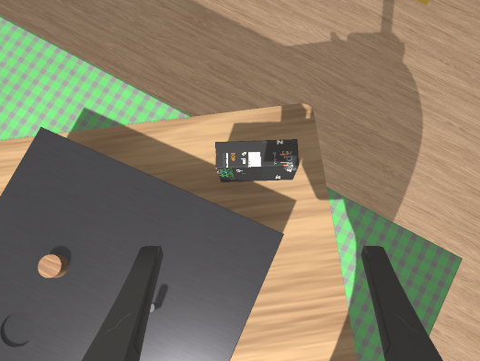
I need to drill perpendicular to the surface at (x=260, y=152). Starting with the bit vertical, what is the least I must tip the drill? 0°
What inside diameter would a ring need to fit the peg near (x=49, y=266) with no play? 1.7 cm
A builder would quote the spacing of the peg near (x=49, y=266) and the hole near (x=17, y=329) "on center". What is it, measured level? 5.2 cm
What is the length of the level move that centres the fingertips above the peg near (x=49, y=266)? 15.3 cm
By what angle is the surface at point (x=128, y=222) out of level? 0°
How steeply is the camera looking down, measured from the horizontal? 77°
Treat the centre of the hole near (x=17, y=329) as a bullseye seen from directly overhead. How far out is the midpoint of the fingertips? 18.4 cm
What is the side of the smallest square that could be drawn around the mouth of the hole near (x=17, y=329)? 2.5 cm
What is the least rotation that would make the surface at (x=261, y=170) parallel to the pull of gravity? 1°
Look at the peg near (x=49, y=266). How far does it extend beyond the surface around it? 1.1 cm
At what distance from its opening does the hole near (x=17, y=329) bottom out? 0.4 cm
